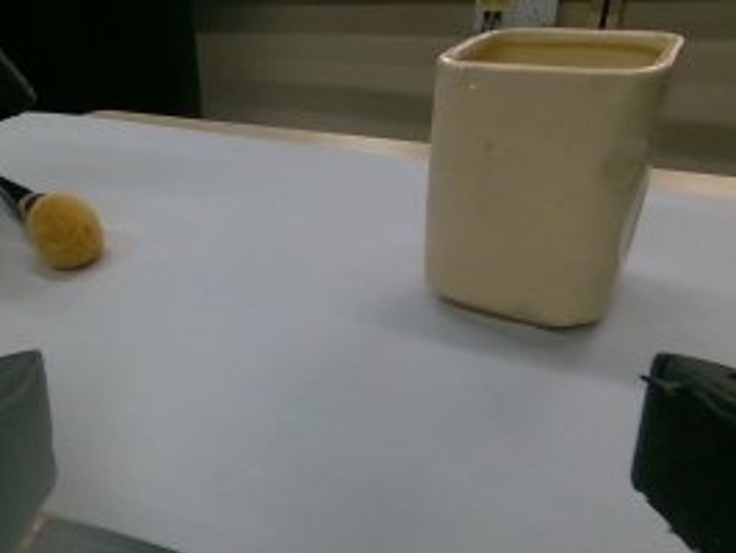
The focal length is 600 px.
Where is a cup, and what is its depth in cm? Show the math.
Location: (546, 89)
Endpoints: (429, 163), (646, 183)
Size in the image = sqrt((646 - 429)^2 + (183 - 163)^2) = 218 px
Actual size ≈ 8.1 cm
Depth = focal length * actual size / size in the image = 600 * 8.1 / 218 = 22.3 cm
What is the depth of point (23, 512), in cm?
7.8
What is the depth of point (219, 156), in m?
0.496
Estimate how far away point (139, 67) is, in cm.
135.8
